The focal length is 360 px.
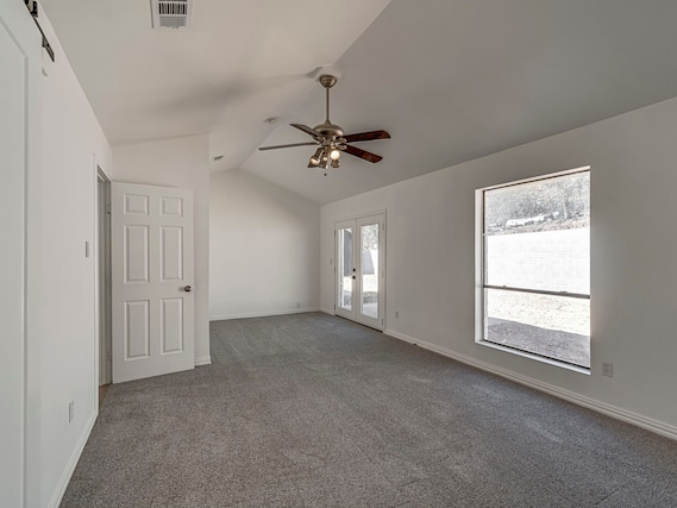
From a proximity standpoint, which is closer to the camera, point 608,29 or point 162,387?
point 608,29

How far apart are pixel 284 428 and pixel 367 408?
73cm

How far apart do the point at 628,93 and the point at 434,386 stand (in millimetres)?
2920

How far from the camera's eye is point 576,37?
2.29m

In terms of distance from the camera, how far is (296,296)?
7.69 meters

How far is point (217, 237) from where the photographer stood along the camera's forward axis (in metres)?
6.94

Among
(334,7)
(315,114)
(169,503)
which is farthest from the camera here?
(315,114)

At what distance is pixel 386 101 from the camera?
361 cm

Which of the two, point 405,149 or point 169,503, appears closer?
point 169,503

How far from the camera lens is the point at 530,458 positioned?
2309 millimetres

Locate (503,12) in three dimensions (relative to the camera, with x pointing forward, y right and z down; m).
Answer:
(2.27, 1.06, -1.54)

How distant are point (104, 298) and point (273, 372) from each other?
1.91 metres

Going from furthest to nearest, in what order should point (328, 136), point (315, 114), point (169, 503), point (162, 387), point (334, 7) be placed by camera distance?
point (315, 114) > point (162, 387) > point (328, 136) > point (334, 7) > point (169, 503)

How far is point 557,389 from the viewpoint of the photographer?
10.8 feet

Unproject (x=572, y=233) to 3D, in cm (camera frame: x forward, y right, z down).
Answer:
(326, 217, -19)

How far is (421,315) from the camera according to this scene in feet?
16.5

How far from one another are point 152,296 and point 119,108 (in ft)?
6.30

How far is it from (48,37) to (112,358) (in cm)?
299

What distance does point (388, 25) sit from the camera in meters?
2.63

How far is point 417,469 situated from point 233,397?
6.01ft

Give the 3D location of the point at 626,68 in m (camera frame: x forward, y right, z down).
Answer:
(2.39, 1.95, -1.26)

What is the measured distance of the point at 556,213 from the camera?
11.3 ft

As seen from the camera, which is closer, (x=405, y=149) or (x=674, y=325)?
(x=674, y=325)
